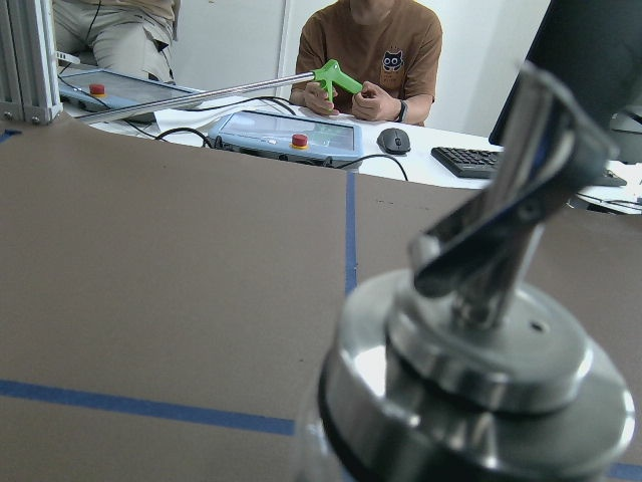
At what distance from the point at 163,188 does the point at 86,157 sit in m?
0.109

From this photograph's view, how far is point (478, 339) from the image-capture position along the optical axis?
0.075 metres

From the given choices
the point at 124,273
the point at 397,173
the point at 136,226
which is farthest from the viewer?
the point at 397,173

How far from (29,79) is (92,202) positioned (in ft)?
0.712

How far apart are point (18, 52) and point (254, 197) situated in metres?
0.315

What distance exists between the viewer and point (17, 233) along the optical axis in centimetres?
37.3

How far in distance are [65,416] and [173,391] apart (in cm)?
5.4

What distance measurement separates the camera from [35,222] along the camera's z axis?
38.9 cm

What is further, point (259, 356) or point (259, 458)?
point (259, 356)

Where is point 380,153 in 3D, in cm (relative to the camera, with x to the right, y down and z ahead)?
(12.7, -18.8, 101.0)

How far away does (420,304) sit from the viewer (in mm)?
81

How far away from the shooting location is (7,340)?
27.7cm

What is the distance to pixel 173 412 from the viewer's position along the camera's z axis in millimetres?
254

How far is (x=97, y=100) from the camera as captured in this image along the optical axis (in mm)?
915

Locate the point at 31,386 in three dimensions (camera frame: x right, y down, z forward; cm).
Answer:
(-15.9, 8.0, 25.3)

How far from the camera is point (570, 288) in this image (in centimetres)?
43.9

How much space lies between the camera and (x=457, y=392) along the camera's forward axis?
72 mm

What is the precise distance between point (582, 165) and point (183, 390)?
25.4 centimetres

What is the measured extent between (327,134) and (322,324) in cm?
69.1

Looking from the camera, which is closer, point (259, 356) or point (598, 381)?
point (598, 381)

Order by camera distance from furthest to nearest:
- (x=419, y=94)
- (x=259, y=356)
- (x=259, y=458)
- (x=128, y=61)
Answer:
(x=419, y=94) > (x=128, y=61) > (x=259, y=356) > (x=259, y=458)

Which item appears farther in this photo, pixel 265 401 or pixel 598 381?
pixel 265 401

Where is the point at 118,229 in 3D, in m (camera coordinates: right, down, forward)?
(-0.176, -0.009, 0.401)
